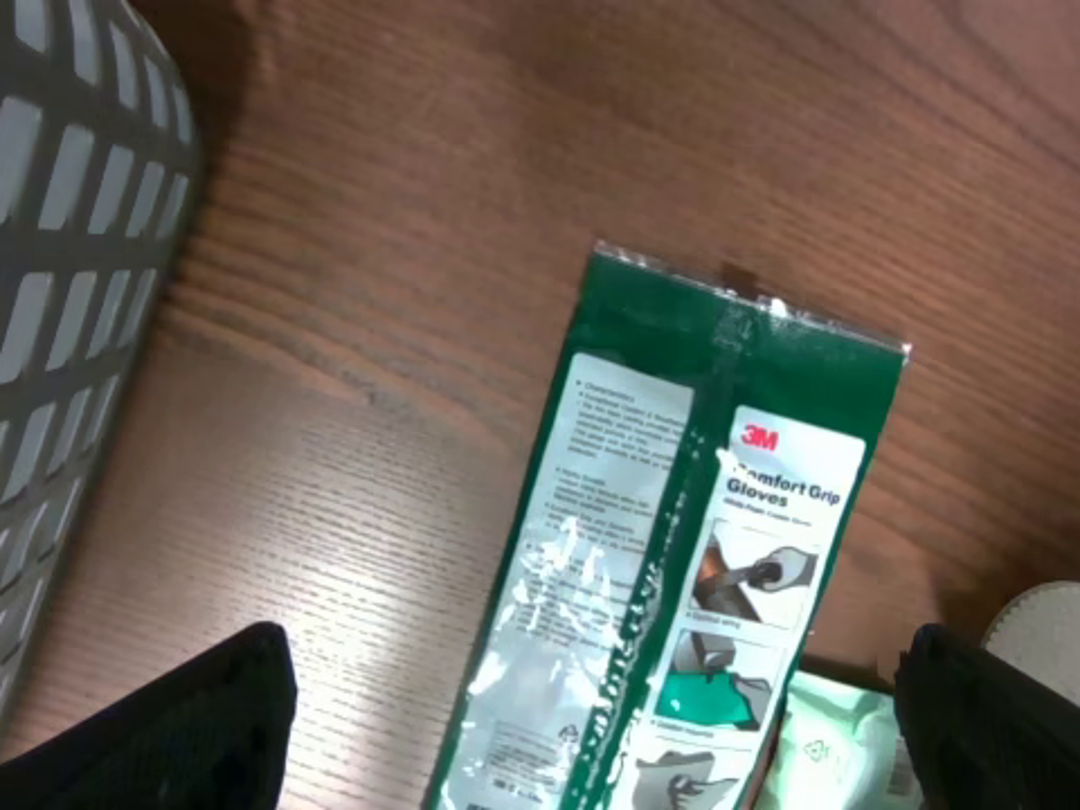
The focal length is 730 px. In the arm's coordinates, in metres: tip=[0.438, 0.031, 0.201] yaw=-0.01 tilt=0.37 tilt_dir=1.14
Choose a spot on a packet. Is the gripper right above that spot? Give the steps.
Packet: pixel (721, 394)
Where the gripper would land: (513, 427)
Error right in the picture ~ 0.084 m
Error up in the picture ~ 0.014 m
Picture right, in the arm's axes = (cos(yaw), sin(yaw)) = (cos(-0.01), sin(-0.01)) = (1.000, -0.010)
Picture up, in the arm's axes = (-sin(yaw), cos(yaw)) = (0.010, 1.000)
Move = error right * picture right + error up * picture up = 0.084 * (1.000, -0.010) + 0.014 * (0.010, 1.000) = (0.084, 0.013) m
Target = tip + move = (0.438, 0.031) + (0.084, 0.013) = (0.522, 0.044) m
Length of the move = sqrt(0.084**2 + 0.013**2) = 0.085 m
Lined up (within 0.02 m)? 0.085 >= 0.02, so no
